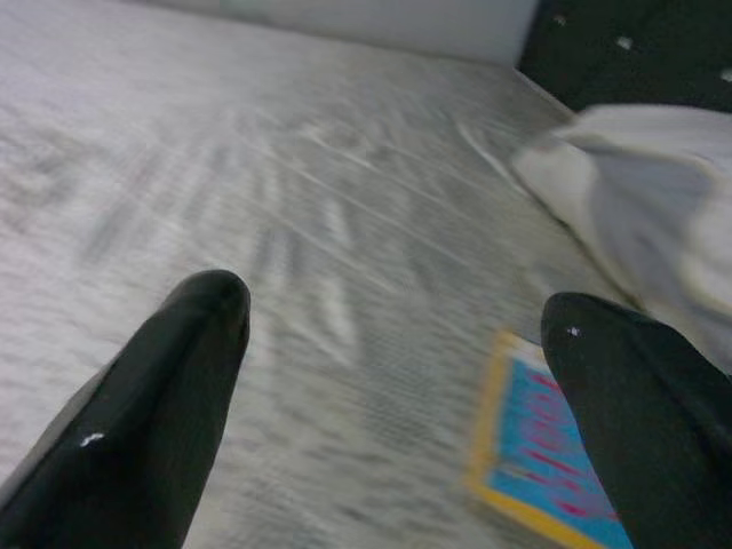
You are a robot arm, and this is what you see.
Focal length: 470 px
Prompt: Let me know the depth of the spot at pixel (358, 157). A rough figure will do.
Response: 64 cm

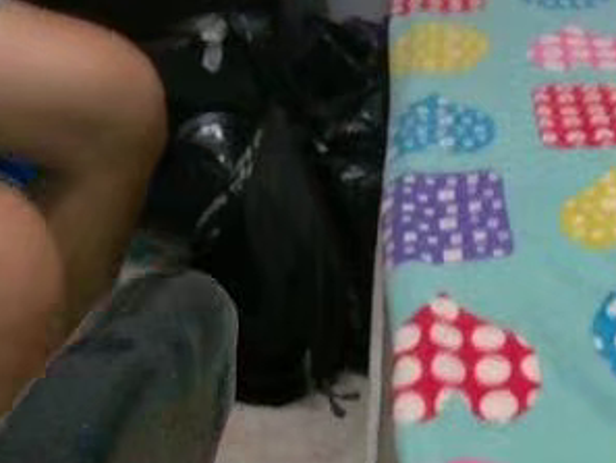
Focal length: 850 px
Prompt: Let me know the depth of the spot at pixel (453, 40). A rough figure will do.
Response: 102 cm

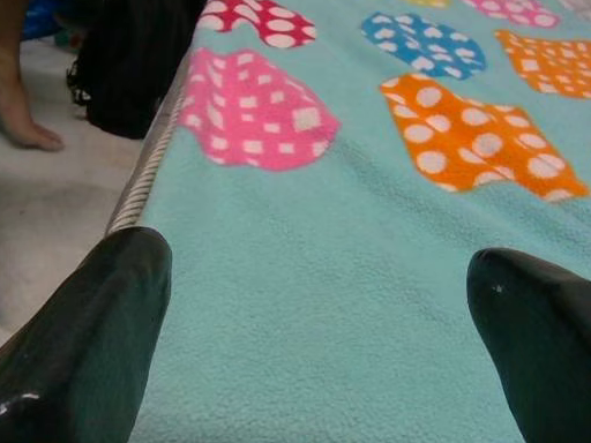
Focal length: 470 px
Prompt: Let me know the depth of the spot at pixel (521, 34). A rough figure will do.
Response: 54 cm

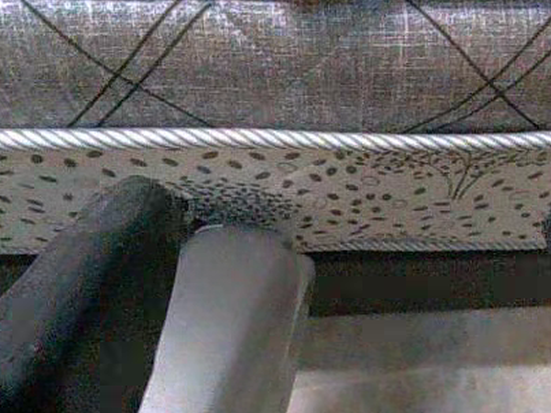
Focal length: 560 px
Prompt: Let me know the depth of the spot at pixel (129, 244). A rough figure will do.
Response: 8 cm

